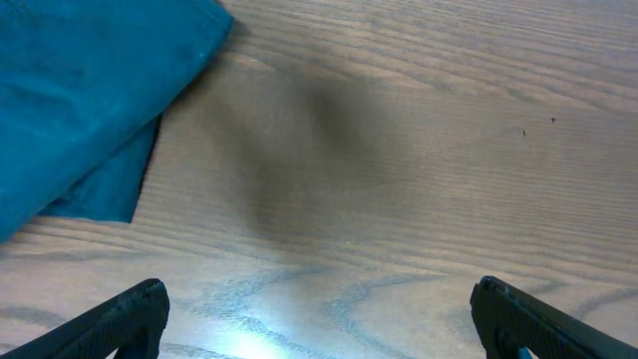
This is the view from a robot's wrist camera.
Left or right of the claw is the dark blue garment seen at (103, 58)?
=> Should be left.
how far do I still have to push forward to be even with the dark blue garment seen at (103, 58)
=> I'd say 17.3 centimeters.
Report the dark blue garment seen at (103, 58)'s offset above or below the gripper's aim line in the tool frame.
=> Shift 5.0 centimeters up to line up.
